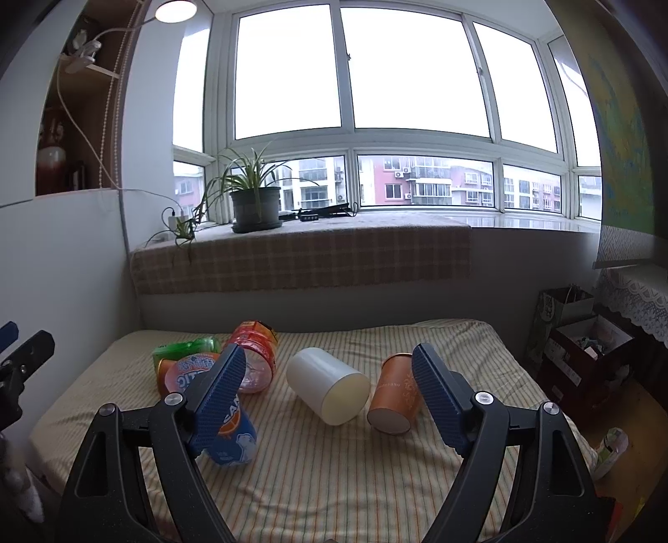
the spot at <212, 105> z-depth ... 105 cm.
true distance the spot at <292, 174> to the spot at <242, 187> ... 68 cm.
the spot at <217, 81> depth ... 102 cm.
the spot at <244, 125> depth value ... 115 cm.
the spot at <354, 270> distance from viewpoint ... 58 cm.
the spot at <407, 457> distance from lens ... 22 cm.
